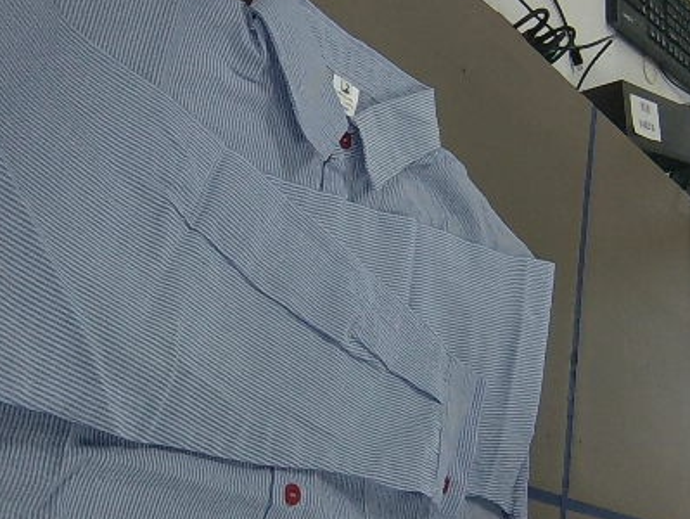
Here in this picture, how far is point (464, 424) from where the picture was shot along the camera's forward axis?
60.6 cm

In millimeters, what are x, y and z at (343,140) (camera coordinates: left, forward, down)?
(1, 553, -81)

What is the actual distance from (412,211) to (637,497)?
427 mm

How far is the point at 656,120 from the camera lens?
106.9 cm

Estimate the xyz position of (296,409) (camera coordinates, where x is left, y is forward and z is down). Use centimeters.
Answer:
(3.0, 49.2, 9.2)

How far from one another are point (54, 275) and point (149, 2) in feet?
0.58

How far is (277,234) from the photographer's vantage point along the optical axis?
0.50 m

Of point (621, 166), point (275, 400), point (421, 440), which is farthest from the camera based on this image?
point (621, 166)

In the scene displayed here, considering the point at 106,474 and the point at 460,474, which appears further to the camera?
the point at 460,474

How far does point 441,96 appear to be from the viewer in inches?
25.88

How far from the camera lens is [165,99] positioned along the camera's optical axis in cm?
45.1

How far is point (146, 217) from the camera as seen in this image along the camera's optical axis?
0.43 metres

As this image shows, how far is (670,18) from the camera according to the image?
128.6cm

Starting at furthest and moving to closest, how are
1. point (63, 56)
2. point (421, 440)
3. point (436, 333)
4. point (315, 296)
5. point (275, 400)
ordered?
point (436, 333)
point (421, 440)
point (315, 296)
point (275, 400)
point (63, 56)

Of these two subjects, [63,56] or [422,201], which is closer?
[63,56]

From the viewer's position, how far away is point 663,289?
0.93 meters

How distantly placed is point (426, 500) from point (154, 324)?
0.868 feet

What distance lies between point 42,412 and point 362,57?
33.9 cm

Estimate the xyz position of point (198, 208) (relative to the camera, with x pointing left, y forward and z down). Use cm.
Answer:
(8.4, 45.7, -2.9)

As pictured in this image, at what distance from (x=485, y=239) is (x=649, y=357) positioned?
1.069ft

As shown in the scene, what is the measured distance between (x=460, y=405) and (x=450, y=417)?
19 mm

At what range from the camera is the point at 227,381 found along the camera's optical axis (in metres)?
0.46

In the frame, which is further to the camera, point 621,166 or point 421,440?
point 621,166
